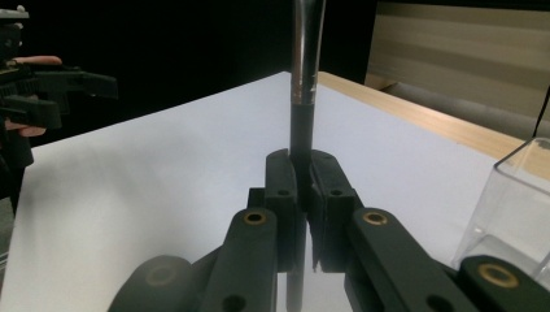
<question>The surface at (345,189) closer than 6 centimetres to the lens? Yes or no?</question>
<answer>No</answer>
